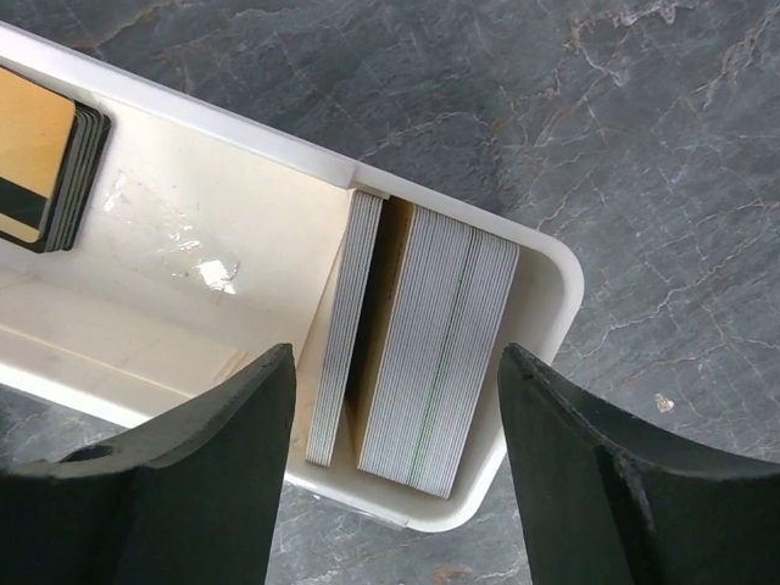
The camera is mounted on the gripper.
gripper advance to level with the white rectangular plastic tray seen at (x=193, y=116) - 3.8 cm
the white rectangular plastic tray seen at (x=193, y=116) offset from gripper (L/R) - Left 5.1 cm
